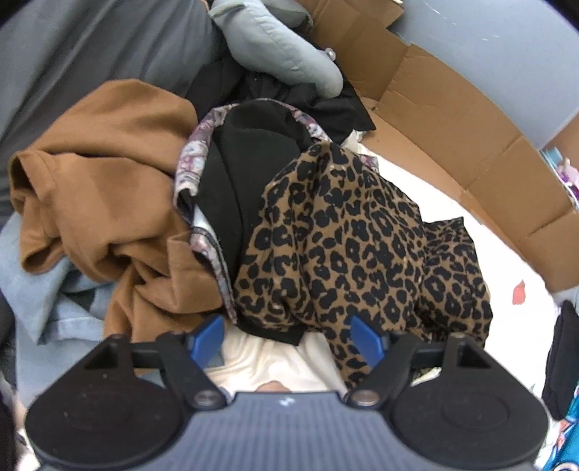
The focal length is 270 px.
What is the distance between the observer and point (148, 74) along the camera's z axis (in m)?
0.27

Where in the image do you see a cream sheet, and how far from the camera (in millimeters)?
(261, 358), 314 millimeters

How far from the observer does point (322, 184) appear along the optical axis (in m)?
0.28

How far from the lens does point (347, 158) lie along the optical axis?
28.4 centimetres

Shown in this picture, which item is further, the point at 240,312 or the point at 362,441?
the point at 240,312

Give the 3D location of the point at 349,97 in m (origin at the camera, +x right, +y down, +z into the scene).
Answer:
(0.130, -0.327, 0.490)

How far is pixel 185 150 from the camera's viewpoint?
8.63 inches

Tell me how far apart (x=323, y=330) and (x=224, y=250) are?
13.4 cm

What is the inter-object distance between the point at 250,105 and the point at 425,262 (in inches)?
12.00

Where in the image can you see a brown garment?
(108,180)

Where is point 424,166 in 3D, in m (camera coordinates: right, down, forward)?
(0.313, -0.194, 0.533)

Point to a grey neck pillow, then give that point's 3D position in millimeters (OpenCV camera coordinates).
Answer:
(285, 47), at (-4, -293, 301)

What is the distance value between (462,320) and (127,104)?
0.47 metres

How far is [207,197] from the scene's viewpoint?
20.4cm

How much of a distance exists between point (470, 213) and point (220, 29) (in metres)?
0.62

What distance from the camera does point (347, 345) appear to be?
0.856ft

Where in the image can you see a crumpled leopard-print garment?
(354, 246)

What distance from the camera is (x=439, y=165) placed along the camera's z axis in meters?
0.55

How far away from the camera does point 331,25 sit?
1.362ft

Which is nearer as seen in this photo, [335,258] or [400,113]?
[335,258]

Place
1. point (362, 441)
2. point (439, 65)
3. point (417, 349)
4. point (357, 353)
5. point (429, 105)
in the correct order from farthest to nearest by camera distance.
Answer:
1. point (429, 105)
2. point (439, 65)
3. point (357, 353)
4. point (417, 349)
5. point (362, 441)
